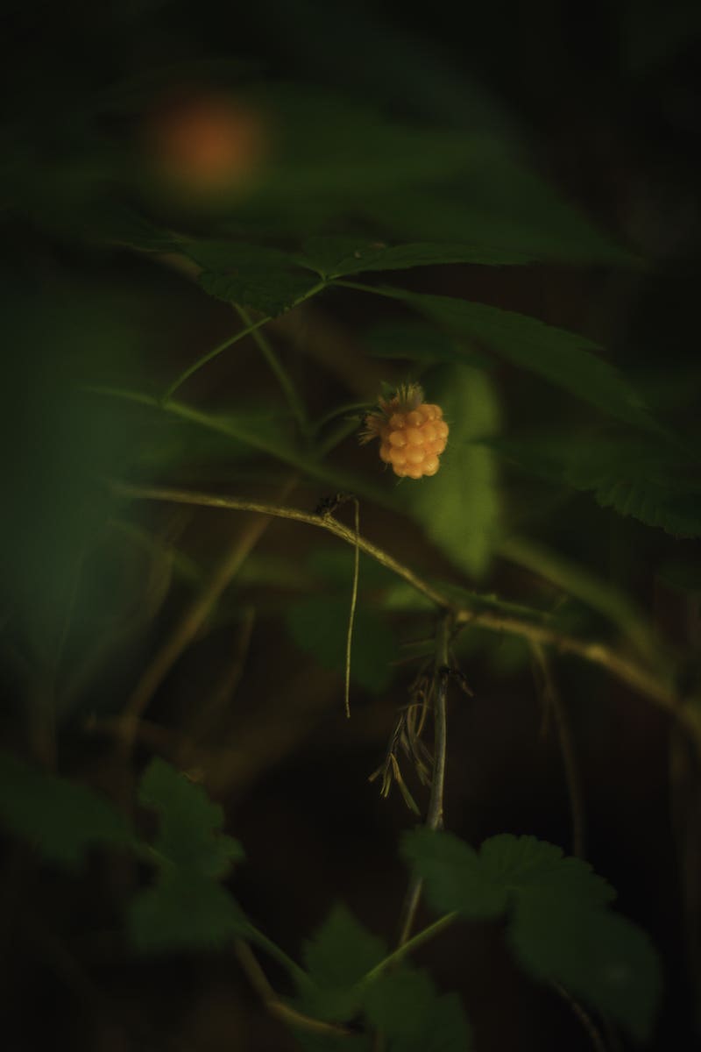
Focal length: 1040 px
Q1. Report the point-to-point distance between the green stem at (261, 445) and the wild raspberry at (407, 432).
A1. approx 41 millimetres

Q2. How far does the camera sit from the lobed leaf at (538, 351)?
A2. Somewhere near 209 millimetres.

Q3. So how far away from us is the wild raspberry at (407, 432) in this picture?
A3. Depth: 203 millimetres.

Q4. Distance between the lobed leaf at (538, 351) and the curved branch at (453, 604) please
A4. Straight line: 57 millimetres.

Q5. Farther one, the curved branch at (453, 604) or the thorny stem at (439, 768)?
A5. The curved branch is deeper.

